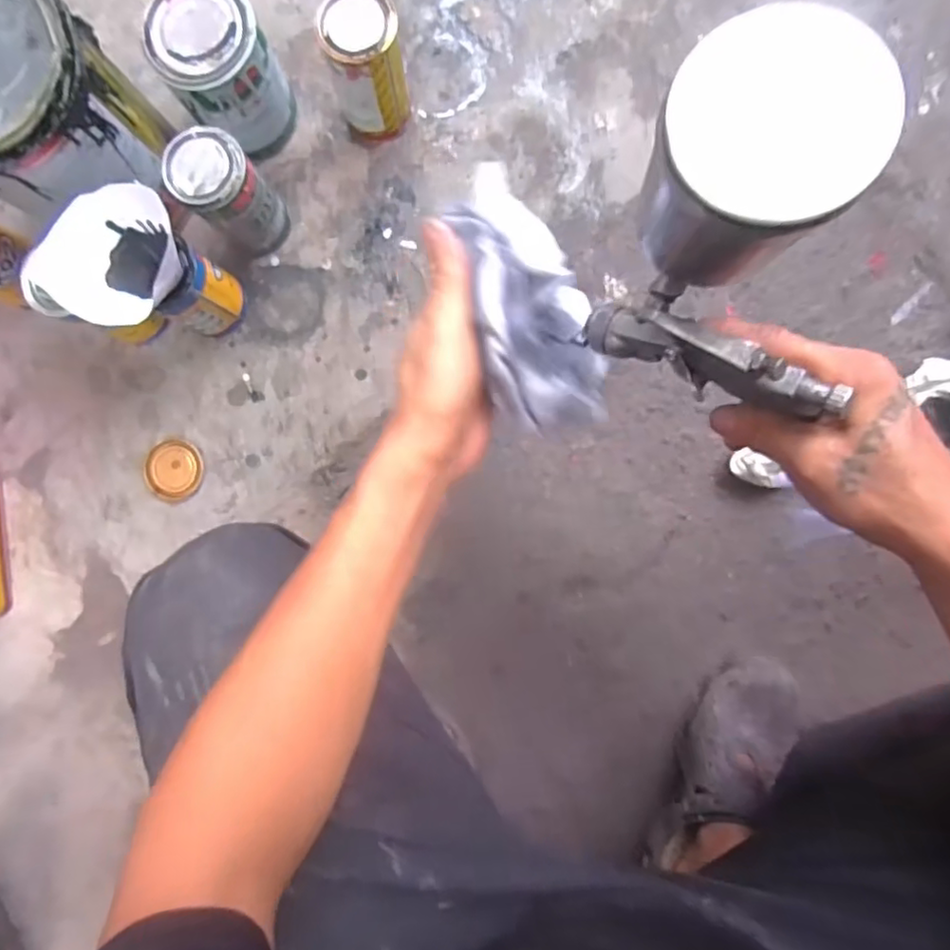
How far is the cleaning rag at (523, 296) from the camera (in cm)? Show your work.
Endpoints: (487, 161), (561, 427)
Real size ~ 16.7 cm
Apparent size = sqrt((561 - 487)**2 + (427 - 161)**2) = 276 px
Focal length ~ 620 px
Depth = focal length * real size / apparent size = 620 * 16.7 / 276 = 37.5 cm
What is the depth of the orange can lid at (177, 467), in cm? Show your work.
Endpoints: (174, 438), (174, 502)
Real size ~ 7.0 cm
Apparent size = 502 - 438 = 64 px
Depth = focal length * real size / apparent size = 620 * 7.0 / 64 = 67.8 cm
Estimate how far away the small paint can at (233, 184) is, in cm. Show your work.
Endpoints: (168, 143), (289, 232)
Real size ~ 14.8 cm
Apparent size = sqrt((289 - 168)**2 + (232 - 143)**2) = 150 px
Depth = focal length * real size / apparent size = 620 * 14.8 / 150 = 61.2 cm
